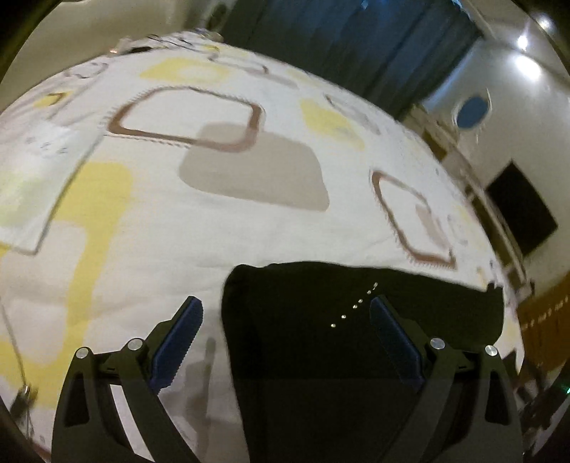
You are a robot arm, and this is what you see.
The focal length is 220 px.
Estimate the real-world distance between the point at 401,119 and the point at 155,295.
(A) 5406mm (B) 12854mm (C) 8336mm (D) 3506mm

D

Quick one: the point at 401,119 or the point at 295,144, which is farther out from the camera?
(A) the point at 401,119 (B) the point at 295,144

A

Find the distance between the point at 340,230 and the camera.
(A) 270mm (B) 453mm

A

Which is nearer to us in this shot, the point at 309,79 or the point at 106,221?
(A) the point at 106,221 (B) the point at 309,79

A

Estimate the distance that separates the point at 295,144 and the point at 106,221.
(A) 682mm (B) 1487mm (C) 313mm

C

